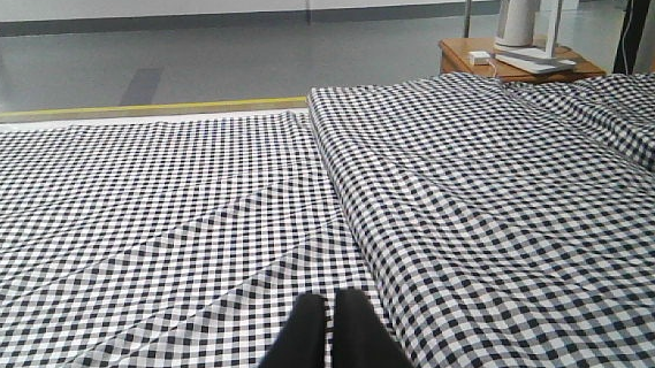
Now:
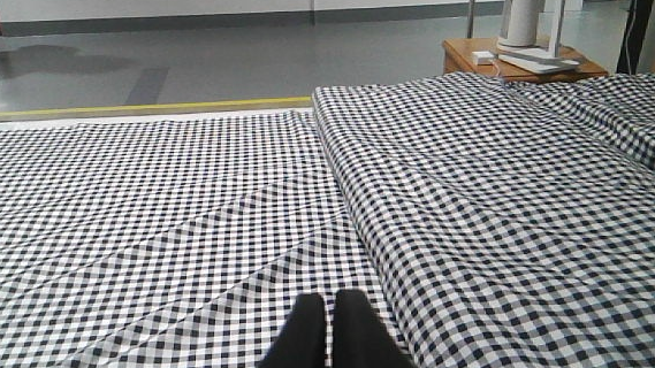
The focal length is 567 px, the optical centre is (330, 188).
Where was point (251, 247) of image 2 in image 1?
[245, 252]
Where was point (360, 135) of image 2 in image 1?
[356, 136]
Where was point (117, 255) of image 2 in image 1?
[109, 261]
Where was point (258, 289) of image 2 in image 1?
[252, 295]
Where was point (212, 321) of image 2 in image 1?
[205, 329]
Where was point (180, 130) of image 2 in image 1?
[174, 132]
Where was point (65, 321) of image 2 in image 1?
[54, 329]
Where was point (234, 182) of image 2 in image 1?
[228, 185]
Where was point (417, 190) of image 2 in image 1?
[414, 193]
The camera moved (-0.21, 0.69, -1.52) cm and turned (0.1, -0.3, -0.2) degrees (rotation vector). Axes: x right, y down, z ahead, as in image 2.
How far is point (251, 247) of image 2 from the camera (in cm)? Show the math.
Same point in image 1: (245, 252)
Lens distortion: small
Without the rotation = (245, 252) rotated by (-0.1, 0.3, 0.2) degrees = (248, 253)
Shift in y = 253 - 247 = 6 px, too small to triangulate
Depth ≈ 93.8 cm
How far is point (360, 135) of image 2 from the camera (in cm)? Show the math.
Same point in image 1: (356, 136)
Lens distortion: small
Without the rotation = (356, 136) rotated by (-0.1, 0.3, 0.2) degrees = (359, 137)
Shift in y = 137 - 135 = 2 px, too small to triangulate
Depth ≈ 115.9 cm
